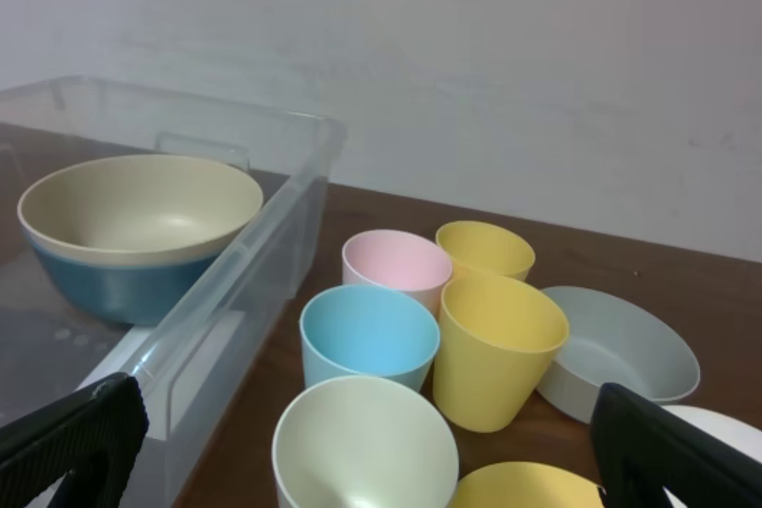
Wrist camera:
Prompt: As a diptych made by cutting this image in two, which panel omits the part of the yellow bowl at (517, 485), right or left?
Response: Left

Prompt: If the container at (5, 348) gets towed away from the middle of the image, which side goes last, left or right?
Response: Right

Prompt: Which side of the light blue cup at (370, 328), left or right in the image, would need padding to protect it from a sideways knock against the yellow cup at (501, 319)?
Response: Right

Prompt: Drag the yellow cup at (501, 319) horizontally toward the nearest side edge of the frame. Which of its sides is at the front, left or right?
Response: Right

